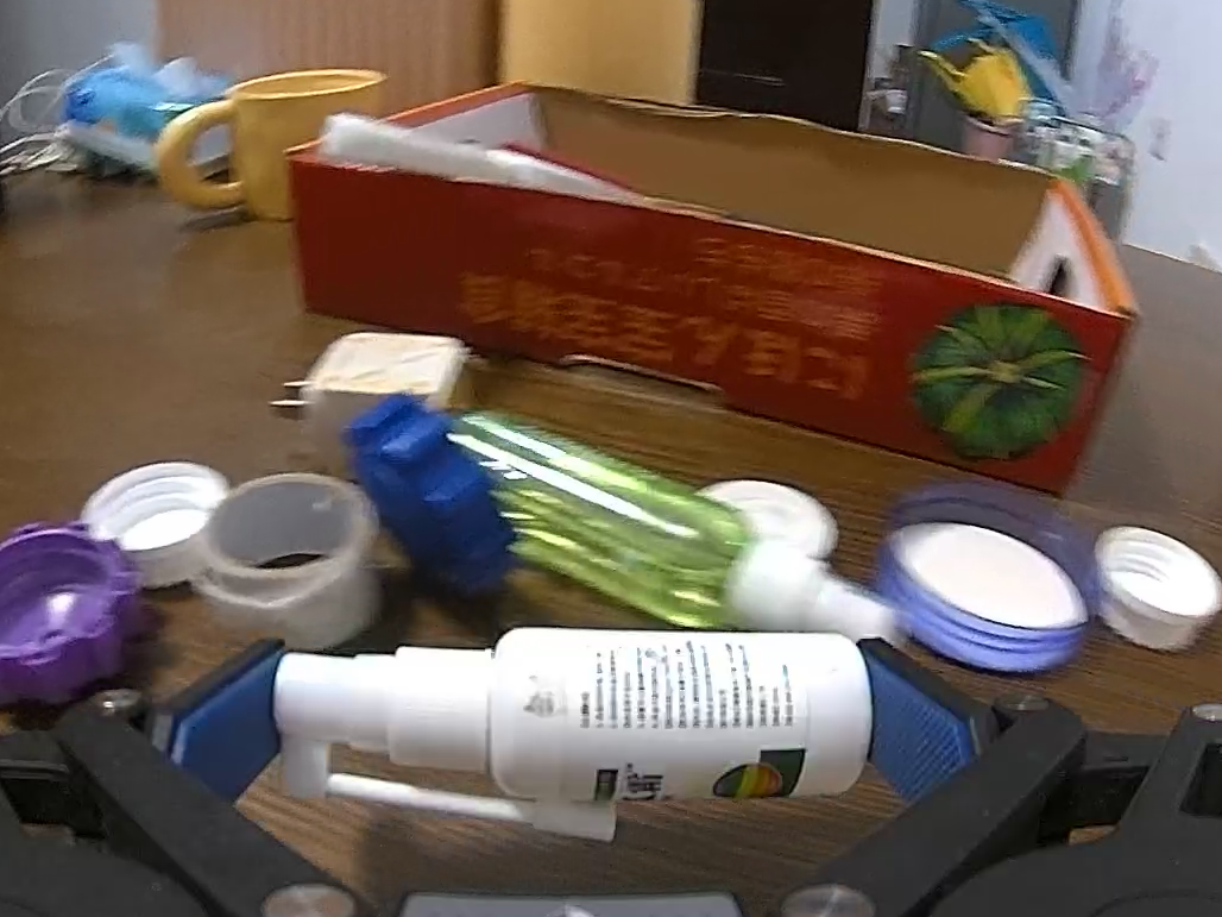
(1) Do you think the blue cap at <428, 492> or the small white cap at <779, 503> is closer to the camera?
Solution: The blue cap is closest.
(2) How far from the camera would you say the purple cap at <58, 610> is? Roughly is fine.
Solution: 20 cm, roughly.
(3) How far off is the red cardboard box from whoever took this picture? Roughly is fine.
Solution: I'd estimate 27 cm.
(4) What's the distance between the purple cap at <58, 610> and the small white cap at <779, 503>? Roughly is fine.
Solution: Around 20 cm.
